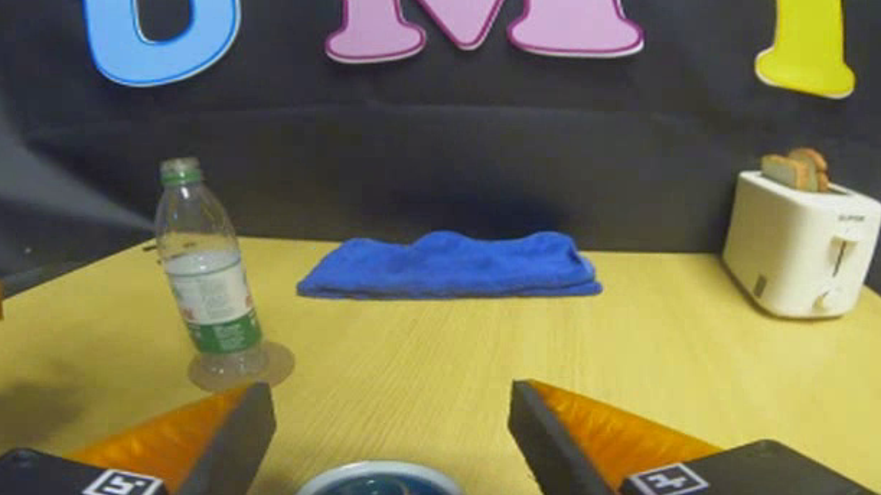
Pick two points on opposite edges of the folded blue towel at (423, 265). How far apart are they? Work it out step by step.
Real size: about 32.2 cm
Edges: (316, 265), (591, 265)
Size in pixels = 591 - 316 = 275 px
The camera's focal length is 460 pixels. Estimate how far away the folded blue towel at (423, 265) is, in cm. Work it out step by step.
Depth = focal length * real size / size in pixels = 460 * 32.2 / 275 = 53.9 cm
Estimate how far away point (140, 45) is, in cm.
54.9
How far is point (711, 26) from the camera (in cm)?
39.4
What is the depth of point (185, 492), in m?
0.077
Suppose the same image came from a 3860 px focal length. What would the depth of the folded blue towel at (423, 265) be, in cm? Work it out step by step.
Depth = focal length * real size / size in pixels = 3860 * 32.2 / 275 = 452.0 cm
